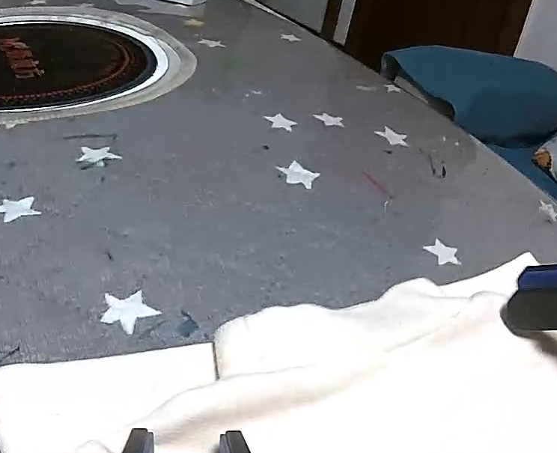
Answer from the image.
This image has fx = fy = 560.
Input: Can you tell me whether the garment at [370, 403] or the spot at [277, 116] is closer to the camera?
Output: The garment at [370, 403] is closest.
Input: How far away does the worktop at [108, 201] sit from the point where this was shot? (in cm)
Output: Estimated at 27.4 cm.
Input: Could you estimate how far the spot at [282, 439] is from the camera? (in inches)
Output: The camera is 6.4 in from the spot at [282, 439].
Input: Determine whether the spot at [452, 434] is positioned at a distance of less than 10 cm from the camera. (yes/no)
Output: No
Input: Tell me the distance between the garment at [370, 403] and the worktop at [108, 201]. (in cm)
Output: roughly 16.6 cm
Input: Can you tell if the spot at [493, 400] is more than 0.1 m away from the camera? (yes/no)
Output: Yes
